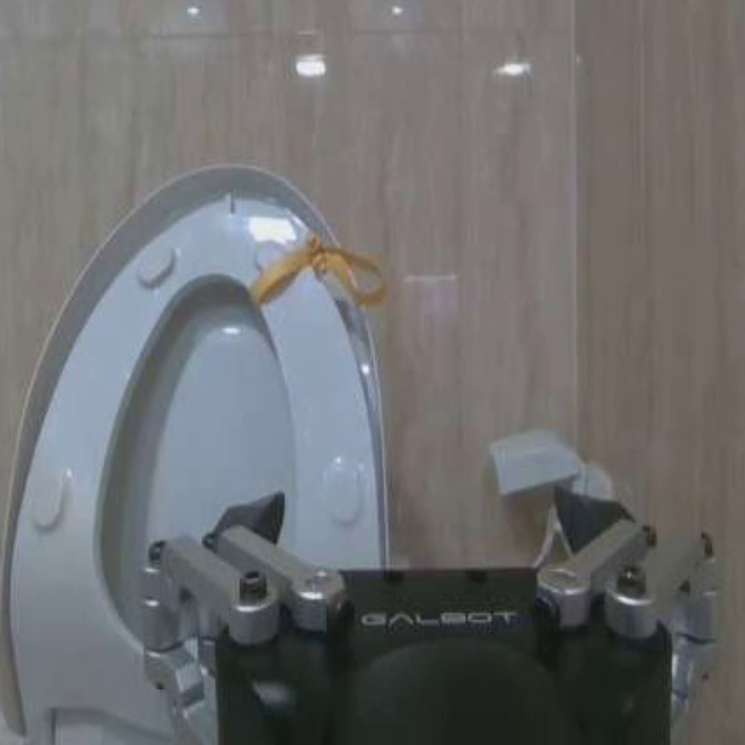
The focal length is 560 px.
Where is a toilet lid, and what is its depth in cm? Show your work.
Position in the image: (184, 402)
Endpoints: (18, 448), (382, 448)
Apparent span = 382 - 18 = 364 px
Physical span: about 38.4 cm
Distance = focal length * physical span / apparent span = 560 * 38.4 / 364 = 59.1 cm
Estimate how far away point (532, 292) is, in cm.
88.6
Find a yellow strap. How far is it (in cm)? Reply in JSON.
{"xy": [320, 257], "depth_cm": 61.8}
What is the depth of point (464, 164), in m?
0.894
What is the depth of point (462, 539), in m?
0.879
